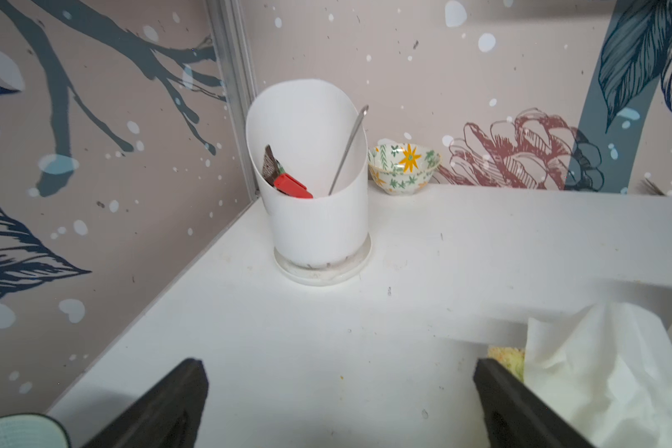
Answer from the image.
Determine the left-right offset of the tissue paper at (603, 368) from the fingertips. Reply in plain English.
Answer:
Approximately 14.0 centimetres to the right.
